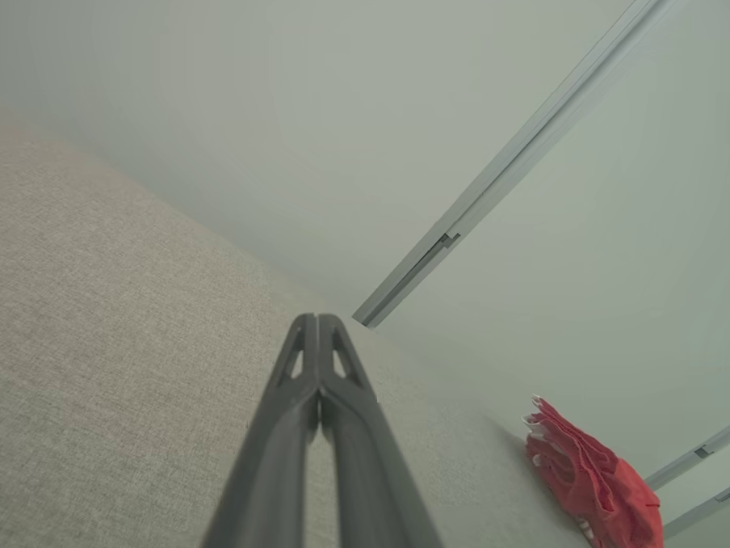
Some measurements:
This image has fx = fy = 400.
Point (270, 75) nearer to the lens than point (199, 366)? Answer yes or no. no
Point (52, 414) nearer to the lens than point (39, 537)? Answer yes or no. no
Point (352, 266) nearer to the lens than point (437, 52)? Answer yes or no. no
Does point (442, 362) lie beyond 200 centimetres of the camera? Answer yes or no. no
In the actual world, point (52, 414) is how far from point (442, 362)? 82.9 centimetres
